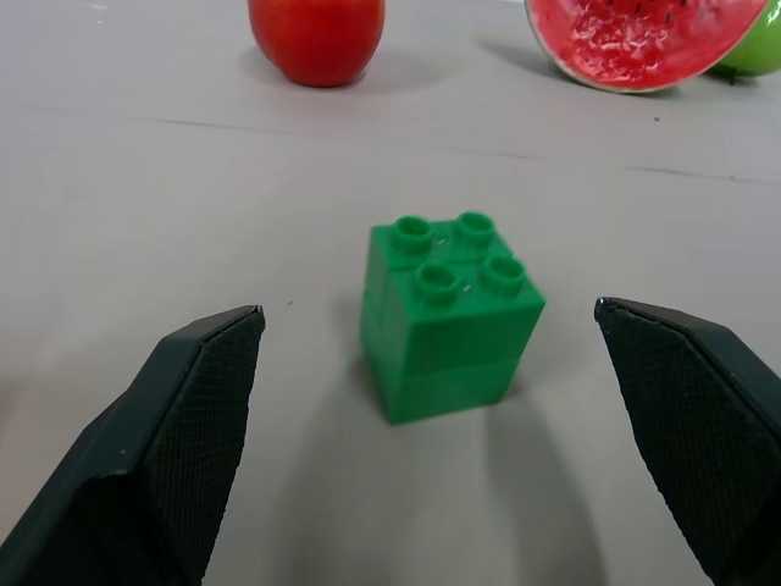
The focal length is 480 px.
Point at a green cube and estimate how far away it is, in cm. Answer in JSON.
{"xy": [452, 311], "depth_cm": 10.0}
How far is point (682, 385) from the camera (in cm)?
7.3
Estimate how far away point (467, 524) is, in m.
0.102
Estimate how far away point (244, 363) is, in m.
0.090
